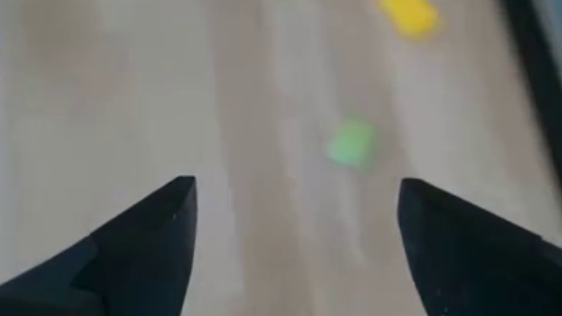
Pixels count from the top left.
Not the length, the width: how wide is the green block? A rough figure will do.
3 centimeters
